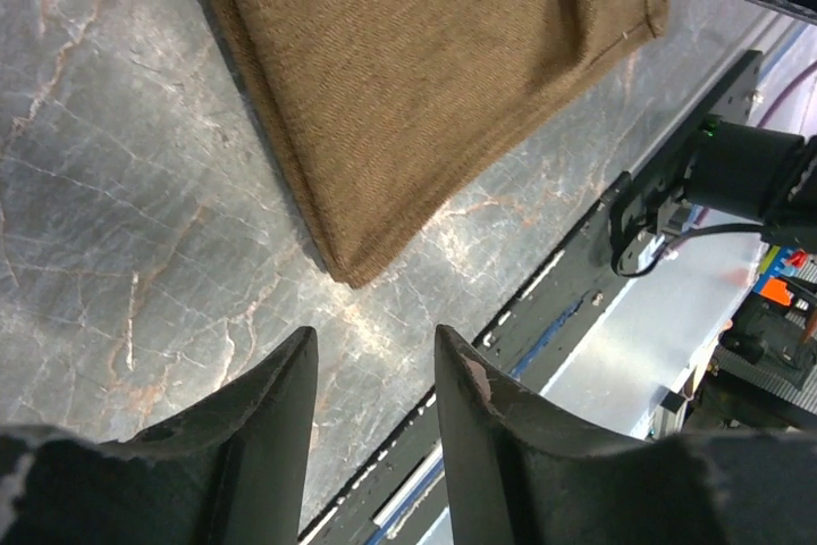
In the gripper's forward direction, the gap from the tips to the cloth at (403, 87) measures 0.080 metres.
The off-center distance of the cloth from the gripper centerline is 0.011 metres right.
